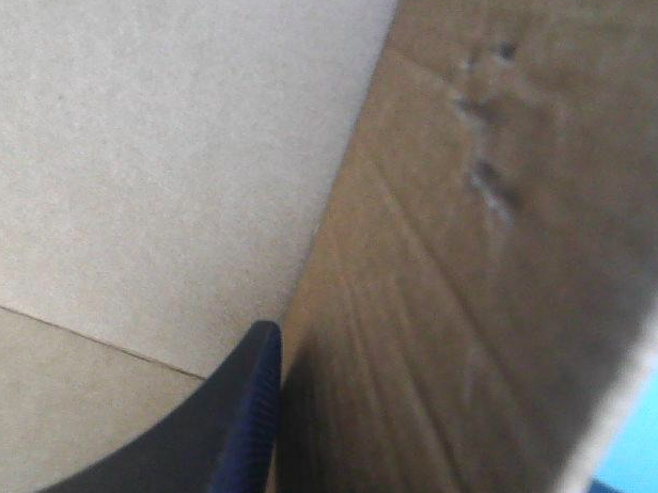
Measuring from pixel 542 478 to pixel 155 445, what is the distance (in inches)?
1.92

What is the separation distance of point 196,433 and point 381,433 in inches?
1.02

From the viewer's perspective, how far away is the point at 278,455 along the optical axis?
12.0cm

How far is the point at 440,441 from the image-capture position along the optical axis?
0.06m

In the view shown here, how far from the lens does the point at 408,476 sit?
0.07 meters

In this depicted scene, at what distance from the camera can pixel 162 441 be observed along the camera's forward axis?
74mm

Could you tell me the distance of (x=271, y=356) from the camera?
104 mm

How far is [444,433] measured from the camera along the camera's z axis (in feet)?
0.20

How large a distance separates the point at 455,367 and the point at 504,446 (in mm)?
12

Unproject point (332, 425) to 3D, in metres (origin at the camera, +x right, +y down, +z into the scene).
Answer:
(0.001, 0.030, 0.091)

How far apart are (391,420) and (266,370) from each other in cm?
3.2

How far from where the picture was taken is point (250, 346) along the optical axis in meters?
0.10

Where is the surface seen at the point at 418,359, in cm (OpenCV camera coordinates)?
(1.2, 1.5, 7.2)

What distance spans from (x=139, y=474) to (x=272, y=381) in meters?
0.04

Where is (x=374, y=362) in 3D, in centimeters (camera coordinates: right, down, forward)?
(0.7, 1.8, 8.3)

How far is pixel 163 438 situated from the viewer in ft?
0.24

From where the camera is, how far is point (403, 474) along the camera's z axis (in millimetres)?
68
